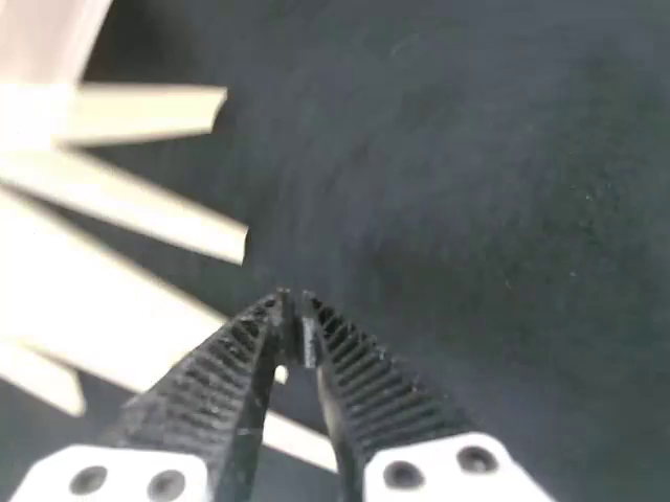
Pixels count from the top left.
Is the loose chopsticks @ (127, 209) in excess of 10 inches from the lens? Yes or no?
no
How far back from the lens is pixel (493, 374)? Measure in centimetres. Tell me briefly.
Looking through the camera, pixel (493, 374) is about 17.6 centimetres away.
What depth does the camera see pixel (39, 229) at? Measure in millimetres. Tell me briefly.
Measured from the camera, pixel (39, 229) is 159 millimetres away.
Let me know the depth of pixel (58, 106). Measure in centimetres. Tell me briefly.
Pixel (58, 106) appears at a camera distance of 15.7 centimetres.
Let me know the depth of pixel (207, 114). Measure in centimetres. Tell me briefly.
The camera is separated from pixel (207, 114) by 16.1 centimetres.
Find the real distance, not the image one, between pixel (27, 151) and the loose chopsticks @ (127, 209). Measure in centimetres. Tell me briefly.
Measured point to point, pixel (27, 151) and the loose chopsticks @ (127, 209) are 3.7 centimetres apart.
